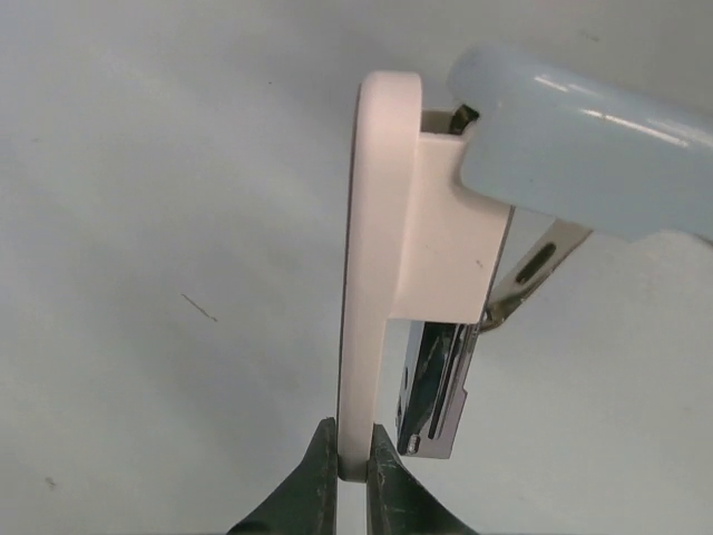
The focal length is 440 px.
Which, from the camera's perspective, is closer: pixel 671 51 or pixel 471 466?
pixel 671 51

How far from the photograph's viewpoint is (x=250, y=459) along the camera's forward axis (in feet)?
0.836

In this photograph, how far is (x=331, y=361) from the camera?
0.235 metres

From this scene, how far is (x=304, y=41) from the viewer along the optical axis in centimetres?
20.6

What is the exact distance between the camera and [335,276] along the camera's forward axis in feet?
0.741

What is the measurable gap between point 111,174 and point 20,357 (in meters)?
0.135

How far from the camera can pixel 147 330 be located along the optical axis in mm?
250

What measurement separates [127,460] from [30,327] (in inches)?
3.99

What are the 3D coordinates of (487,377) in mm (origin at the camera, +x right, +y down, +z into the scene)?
(65, 54, 222)

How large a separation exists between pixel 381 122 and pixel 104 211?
224 millimetres

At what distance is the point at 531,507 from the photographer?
0.232 meters

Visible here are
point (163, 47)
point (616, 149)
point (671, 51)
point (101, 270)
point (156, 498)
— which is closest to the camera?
point (616, 149)

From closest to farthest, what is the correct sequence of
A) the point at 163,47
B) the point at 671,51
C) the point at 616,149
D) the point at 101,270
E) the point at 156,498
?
1. the point at 616,149
2. the point at 671,51
3. the point at 163,47
4. the point at 101,270
5. the point at 156,498

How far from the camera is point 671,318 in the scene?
0.664 feet

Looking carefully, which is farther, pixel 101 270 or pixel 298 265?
pixel 101 270

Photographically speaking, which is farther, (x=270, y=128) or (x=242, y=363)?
(x=242, y=363)

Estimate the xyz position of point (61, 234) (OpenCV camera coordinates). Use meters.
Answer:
(-0.172, -0.021, 0.249)

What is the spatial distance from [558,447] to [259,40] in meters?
0.254

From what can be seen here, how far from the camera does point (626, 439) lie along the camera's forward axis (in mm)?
217

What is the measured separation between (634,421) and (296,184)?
0.677 feet

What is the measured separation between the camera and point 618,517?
226mm

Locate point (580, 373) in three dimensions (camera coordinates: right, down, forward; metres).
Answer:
(0.109, 0.051, 0.214)

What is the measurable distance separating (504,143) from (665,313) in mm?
181
